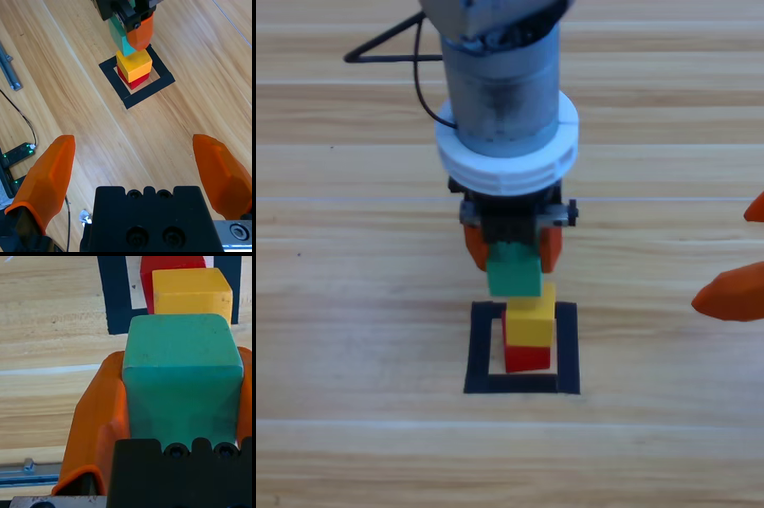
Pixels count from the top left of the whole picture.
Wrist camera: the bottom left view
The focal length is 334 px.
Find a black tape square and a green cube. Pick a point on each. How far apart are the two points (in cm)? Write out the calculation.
Black tape square: pixel (107, 264), depth ≈ 23.7 cm
Green cube: pixel (181, 376), depth ≈ 11.3 cm
Difference across the image ≈ 8.0 cm
Depth difference = 23.7 - 11.3 = 12.4 cm
Distance = √(difference across the image² + depth difference²) = √(8.0² + 12.4²) = 14.8 cm
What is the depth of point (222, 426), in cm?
12.3
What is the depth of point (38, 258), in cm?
23.3
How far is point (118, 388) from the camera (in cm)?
11.2
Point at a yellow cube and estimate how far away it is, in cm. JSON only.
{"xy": [191, 293], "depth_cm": 15.9}
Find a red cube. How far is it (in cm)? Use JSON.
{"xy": [167, 263], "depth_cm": 21.3}
